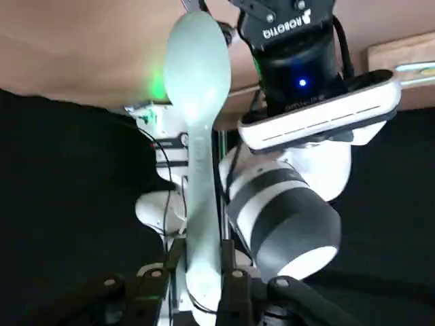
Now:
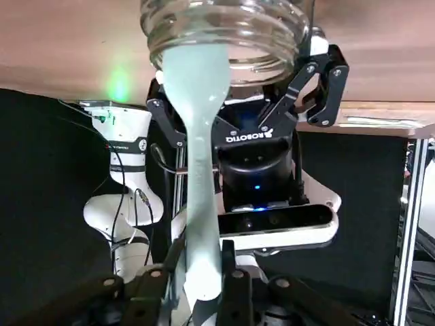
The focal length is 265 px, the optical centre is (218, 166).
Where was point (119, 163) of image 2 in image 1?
[165, 159]
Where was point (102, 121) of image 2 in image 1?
[146, 121]
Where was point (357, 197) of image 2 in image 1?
[423, 178]
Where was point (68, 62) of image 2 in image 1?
[109, 40]
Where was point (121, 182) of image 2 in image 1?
[167, 177]
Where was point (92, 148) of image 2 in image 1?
[139, 150]
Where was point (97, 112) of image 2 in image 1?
[140, 112]
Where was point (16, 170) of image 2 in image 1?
[75, 171]
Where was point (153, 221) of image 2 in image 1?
hidden
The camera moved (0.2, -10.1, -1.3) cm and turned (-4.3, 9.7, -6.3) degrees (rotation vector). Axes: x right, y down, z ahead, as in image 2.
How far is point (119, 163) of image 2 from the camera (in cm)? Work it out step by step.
Match in image 1: (165, 159)
Lens distortion: small
Without the rotation = (165, 159) rotated by (4.3, -9.7, 6.3) degrees = (118, 129)
Parallax in y = 129 - 163 = -34 px
Pixels from centre = 129 - 166 = -37 px
Depth = (focal length * move down - pixels from centre * move ahead) / parallax = (265 * (-10.1) - (-37) * (-1.3)) / (-34) = (-2676.5 - 48.1) / (-34) = -2724.6 / (-34) = 80.1 cm
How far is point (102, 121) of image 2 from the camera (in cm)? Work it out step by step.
Match in image 1: (146, 121)
Lens distortion: small
Without the rotation = (146, 121) rotated by (4.3, -9.7, 6.3) degrees = (100, 86)
Parallax in y = 86 - 121 = -35 px
Pixels from centre = 86 - 166 = -80 px
Depth = (focal length * move down - pixels from centre * move ahead) / parallax = (265 * (-10.1) - (-80) * (-1.3)) / (-35) = (-2676.5 - 104) / (-35) = -2780.5 / (-35) = 79.4 cm
